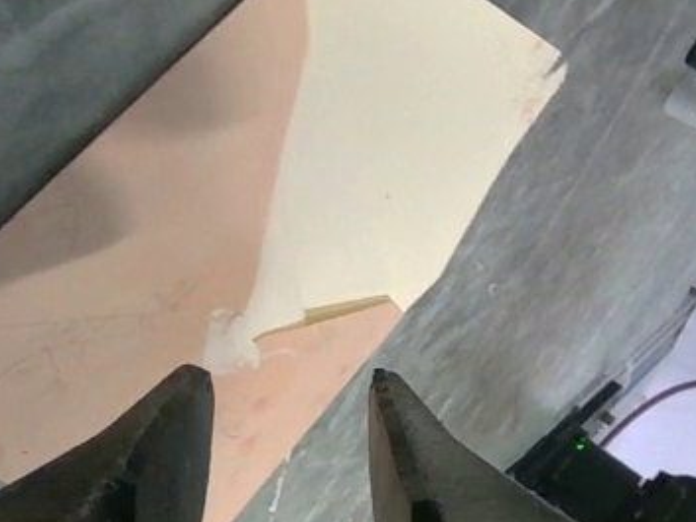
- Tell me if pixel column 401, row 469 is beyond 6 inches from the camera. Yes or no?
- No
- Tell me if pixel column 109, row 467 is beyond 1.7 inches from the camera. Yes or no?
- Yes
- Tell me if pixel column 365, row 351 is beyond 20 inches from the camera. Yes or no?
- No
